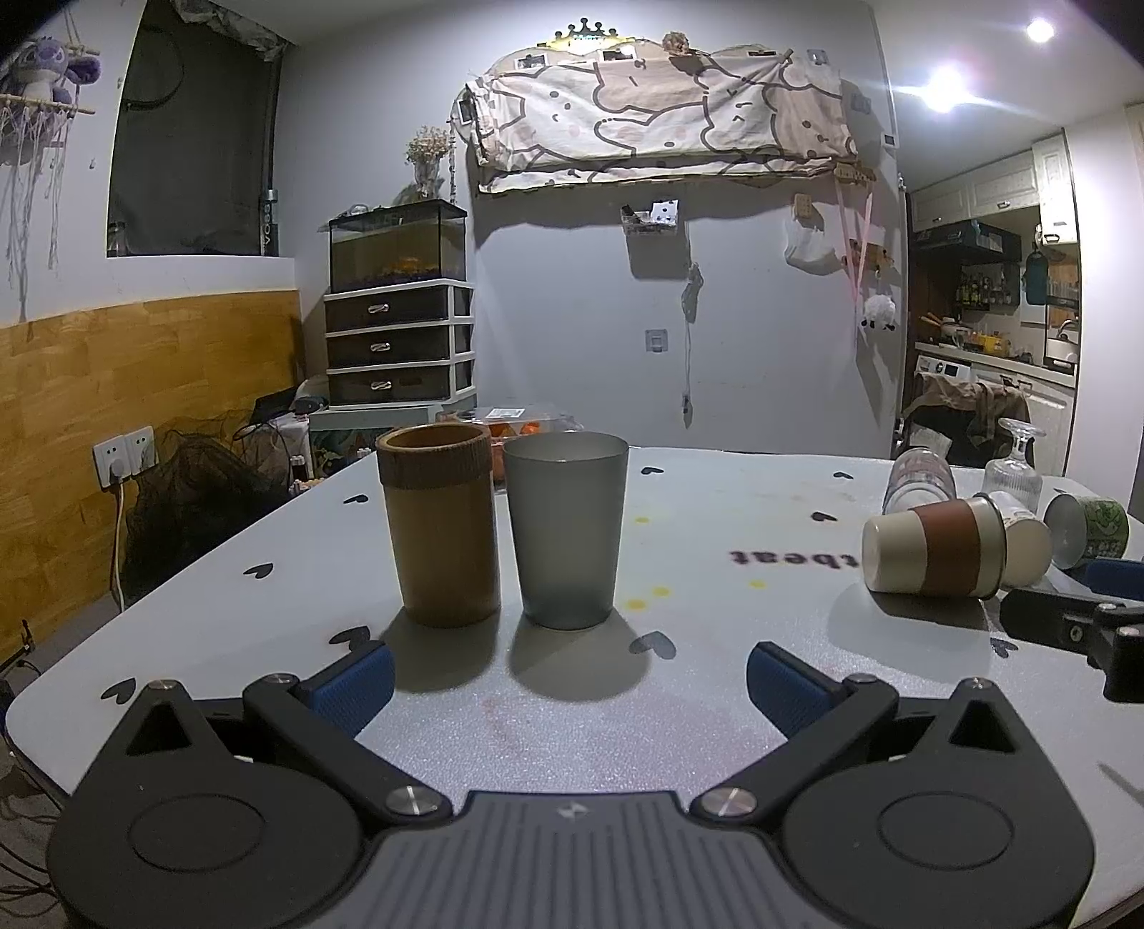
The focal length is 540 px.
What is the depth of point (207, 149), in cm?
89.3
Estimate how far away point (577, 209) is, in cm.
115.3
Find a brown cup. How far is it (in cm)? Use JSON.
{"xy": [435, 469], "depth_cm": 29.4}
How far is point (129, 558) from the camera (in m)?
0.752
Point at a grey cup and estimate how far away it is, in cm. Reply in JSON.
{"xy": [565, 482], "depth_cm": 29.8}
